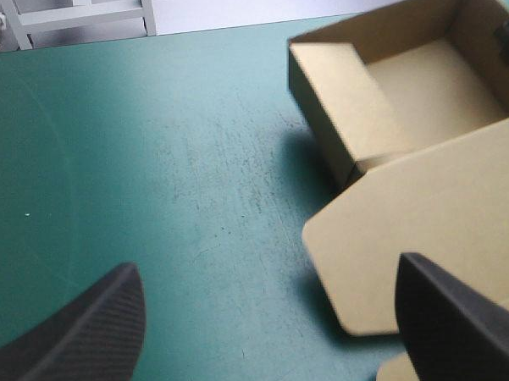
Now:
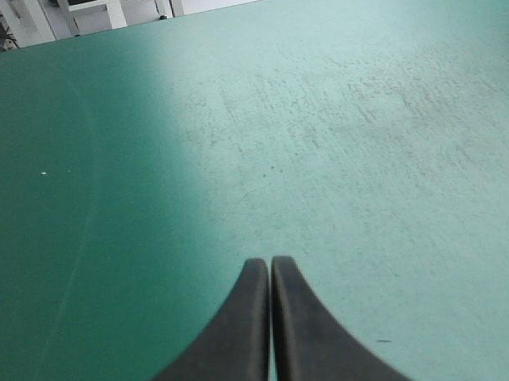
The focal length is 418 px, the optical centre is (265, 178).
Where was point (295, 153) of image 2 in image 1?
[242, 216]
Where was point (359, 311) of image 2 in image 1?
[273, 363]
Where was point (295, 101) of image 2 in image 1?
[247, 159]
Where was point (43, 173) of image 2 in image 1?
[27, 214]
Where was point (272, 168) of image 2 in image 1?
[222, 228]
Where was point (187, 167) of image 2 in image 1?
[153, 220]
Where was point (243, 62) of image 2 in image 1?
[205, 106]
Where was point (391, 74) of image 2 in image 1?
hidden
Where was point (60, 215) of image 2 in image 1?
[45, 260]
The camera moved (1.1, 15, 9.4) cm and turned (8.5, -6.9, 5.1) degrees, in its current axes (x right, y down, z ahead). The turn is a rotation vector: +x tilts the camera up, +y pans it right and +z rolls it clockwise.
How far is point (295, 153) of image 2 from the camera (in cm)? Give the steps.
Match in image 1: (242, 216)
Lens distortion: small
Corrected for the turn = (242, 216) rotated by (-8.5, 6.9, -5.1) degrees = (299, 280)
Parallax in y = 280 - 153 = 127 px
Pixels from centre = 280 - 178 = 102 px
Depth = (focal length · move down - pixels from centre · move ahead) / parallax = (418 · 15 - 102 · 9.4) / 127 = (6270 - 958.8) / 127 = 5311.2 / 127 = 41.8 cm
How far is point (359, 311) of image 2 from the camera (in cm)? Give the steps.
Match in image 1: (273, 363)
Lens distortion: small
Corrected for the turn = (273, 363) rotated by (-8.5, 6.9, -5.1) degrees = (348, 442)
Parallax in y = 442 - 311 = 131 px
Pixels from centre = 442 - 178 = 264 px
Depth = (focal length · move down - pixels from centre · move ahead) / parallax = (418 · 15 - 264 · 9.4) / 131 = (6270 - 2481.6) / 131 = 3788.4 / 131 = 28.9 cm
